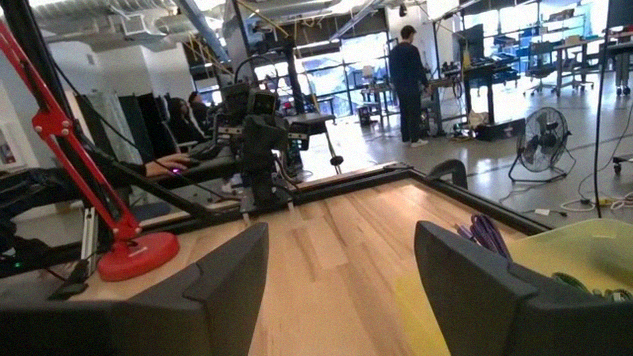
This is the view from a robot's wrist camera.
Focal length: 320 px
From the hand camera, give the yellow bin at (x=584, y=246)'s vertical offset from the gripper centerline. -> Down: 5.2 inches
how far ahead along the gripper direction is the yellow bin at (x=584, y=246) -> 7.9 inches
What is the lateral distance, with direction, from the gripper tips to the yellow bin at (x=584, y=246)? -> Right: 11.1 inches
